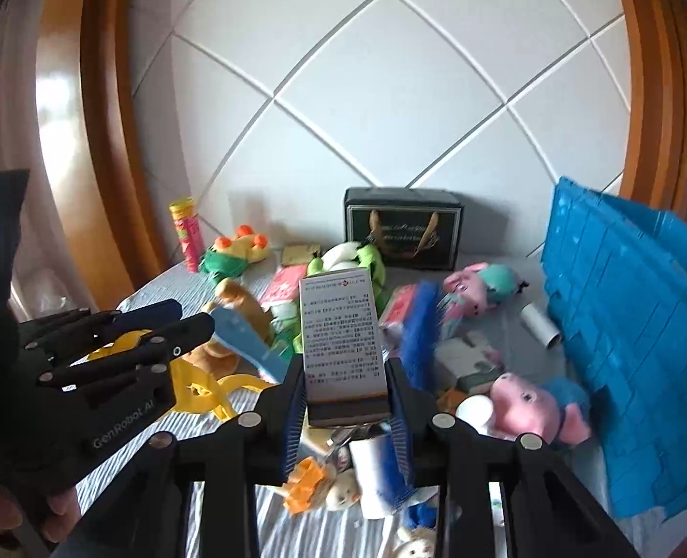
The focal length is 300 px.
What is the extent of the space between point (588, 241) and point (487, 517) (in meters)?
0.489

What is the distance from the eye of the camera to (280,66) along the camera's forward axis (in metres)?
0.588

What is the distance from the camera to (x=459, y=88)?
1.906 ft

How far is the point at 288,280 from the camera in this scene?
0.593 meters

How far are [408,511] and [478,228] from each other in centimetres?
73.3

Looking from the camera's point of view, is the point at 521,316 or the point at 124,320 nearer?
the point at 124,320

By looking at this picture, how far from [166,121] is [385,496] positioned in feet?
3.224

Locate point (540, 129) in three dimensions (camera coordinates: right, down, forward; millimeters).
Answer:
(529, -409, 595)

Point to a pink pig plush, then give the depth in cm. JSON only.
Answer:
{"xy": [533, 407], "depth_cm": 27.7}

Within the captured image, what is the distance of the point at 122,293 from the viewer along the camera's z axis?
0.835 meters

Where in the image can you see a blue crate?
(635, 349)

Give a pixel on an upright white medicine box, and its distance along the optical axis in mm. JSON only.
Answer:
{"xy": [342, 336], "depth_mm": 109}

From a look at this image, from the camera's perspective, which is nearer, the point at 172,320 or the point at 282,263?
the point at 172,320

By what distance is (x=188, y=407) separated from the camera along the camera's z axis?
15.2 centimetres

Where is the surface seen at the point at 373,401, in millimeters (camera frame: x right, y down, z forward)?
(11, 43, 98)

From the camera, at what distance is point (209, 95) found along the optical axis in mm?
629

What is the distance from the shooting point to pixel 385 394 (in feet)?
0.326

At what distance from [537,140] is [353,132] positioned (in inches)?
19.73

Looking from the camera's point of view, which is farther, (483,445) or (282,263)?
(282,263)

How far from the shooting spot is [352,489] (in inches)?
10.87
